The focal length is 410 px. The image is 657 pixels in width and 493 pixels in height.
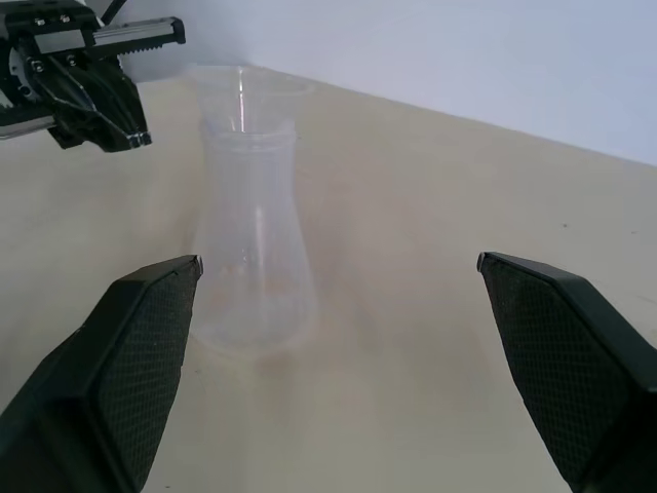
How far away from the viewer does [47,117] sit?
0.600 feet

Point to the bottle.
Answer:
(252, 268)

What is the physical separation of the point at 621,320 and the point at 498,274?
0.029m

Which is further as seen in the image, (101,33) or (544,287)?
(101,33)

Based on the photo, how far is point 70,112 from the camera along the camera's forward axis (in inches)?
7.02

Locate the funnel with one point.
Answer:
(242, 87)

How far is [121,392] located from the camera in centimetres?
6.1

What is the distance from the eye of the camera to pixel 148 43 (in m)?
0.205

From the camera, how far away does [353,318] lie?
23.2 cm

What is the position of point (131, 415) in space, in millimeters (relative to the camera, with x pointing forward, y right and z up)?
(64, -30, -27)

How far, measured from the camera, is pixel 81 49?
0.604 ft

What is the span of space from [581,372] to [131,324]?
73 millimetres

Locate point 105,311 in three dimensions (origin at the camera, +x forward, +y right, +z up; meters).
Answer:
(0.067, -0.036, -0.011)

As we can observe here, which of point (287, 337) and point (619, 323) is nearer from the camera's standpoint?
point (619, 323)

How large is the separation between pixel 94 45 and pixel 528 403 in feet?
0.724

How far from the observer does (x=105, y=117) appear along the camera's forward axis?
6.86 inches

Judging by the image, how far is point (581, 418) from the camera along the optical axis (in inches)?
2.53

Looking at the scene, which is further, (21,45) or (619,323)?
(21,45)
